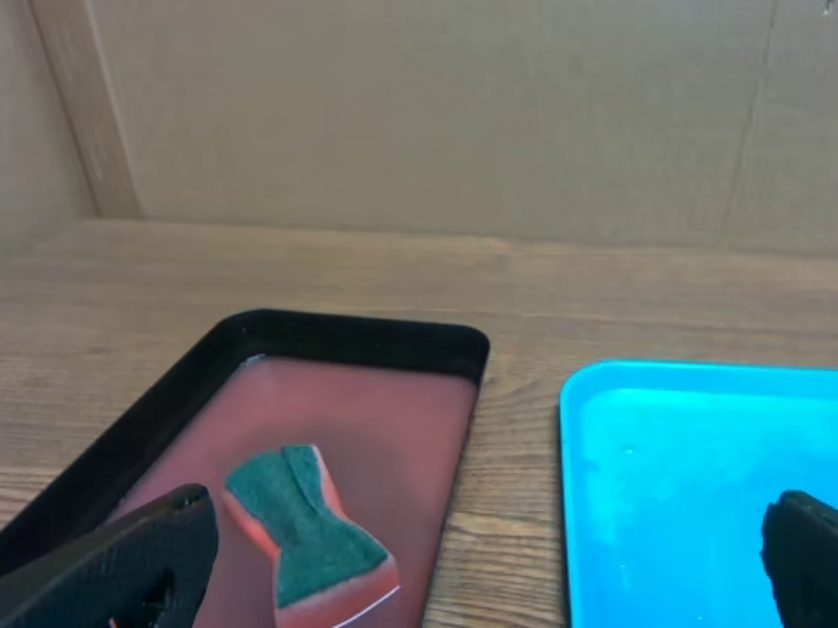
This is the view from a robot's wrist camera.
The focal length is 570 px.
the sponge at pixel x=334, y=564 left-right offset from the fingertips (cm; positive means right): -6.6
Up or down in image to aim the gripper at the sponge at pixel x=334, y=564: down
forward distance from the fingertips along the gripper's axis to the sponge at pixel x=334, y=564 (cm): 9.6
